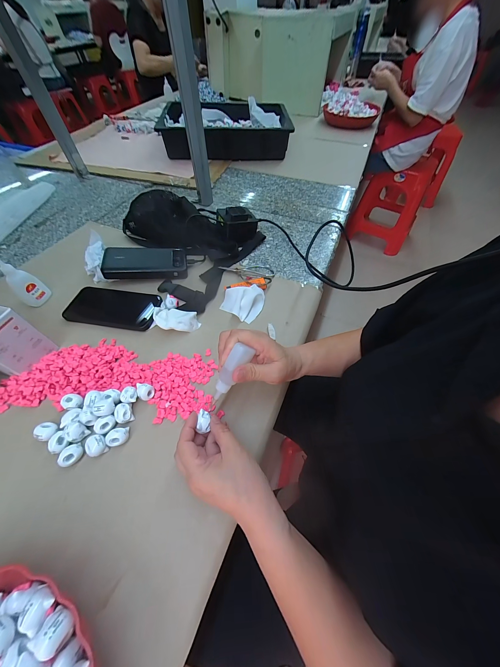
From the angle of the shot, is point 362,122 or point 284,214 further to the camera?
point 362,122

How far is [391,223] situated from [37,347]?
2.443 metres

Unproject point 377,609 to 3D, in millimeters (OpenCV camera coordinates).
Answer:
(95, 206, 173)

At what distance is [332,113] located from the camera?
1.030 m

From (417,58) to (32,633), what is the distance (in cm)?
217.7

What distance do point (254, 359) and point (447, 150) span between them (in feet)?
9.150

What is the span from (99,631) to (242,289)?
423 mm

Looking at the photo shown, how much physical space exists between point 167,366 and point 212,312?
0.427 ft

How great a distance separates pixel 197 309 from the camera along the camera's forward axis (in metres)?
0.430

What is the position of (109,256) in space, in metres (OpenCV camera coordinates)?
(-0.277, -0.152, 0.457)

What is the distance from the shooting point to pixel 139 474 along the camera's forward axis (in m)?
0.283

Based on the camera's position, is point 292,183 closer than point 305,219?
No

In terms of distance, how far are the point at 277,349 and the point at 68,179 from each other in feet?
3.147

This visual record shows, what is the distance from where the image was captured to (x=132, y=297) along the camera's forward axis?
1.466 feet

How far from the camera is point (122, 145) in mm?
1017

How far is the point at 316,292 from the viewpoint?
46.2cm

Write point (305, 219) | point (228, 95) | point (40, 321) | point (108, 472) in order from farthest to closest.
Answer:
point (228, 95) > point (305, 219) > point (40, 321) > point (108, 472)

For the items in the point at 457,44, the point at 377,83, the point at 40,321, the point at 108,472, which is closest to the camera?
the point at 108,472

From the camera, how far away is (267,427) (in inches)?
12.51

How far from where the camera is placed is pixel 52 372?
33.9cm

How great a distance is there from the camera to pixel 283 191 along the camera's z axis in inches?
28.28

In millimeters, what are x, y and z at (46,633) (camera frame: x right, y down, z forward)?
(-157, 232, 179)

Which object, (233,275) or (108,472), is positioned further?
(233,275)
